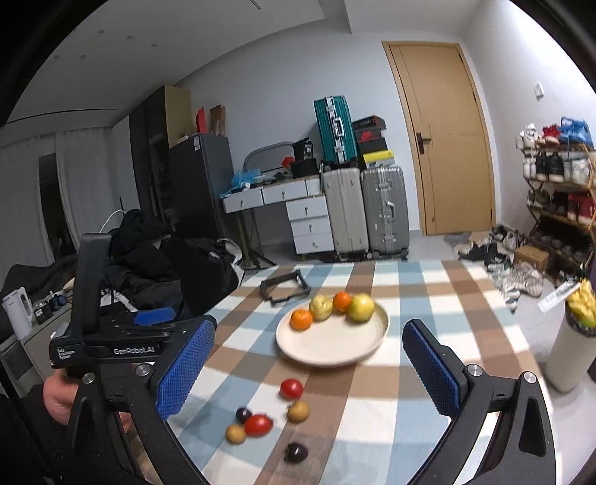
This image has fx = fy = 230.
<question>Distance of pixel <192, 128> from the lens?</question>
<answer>2.33 m.</answer>
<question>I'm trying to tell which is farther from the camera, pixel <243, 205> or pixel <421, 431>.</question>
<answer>Pixel <243, 205>.</answer>
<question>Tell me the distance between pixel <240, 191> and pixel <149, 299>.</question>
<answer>1.56 m.</answer>
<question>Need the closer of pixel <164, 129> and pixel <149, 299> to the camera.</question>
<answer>Pixel <149, 299>.</answer>
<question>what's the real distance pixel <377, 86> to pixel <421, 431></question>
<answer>2.62 m.</answer>
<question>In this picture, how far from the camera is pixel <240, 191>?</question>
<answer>2.02 m.</answer>
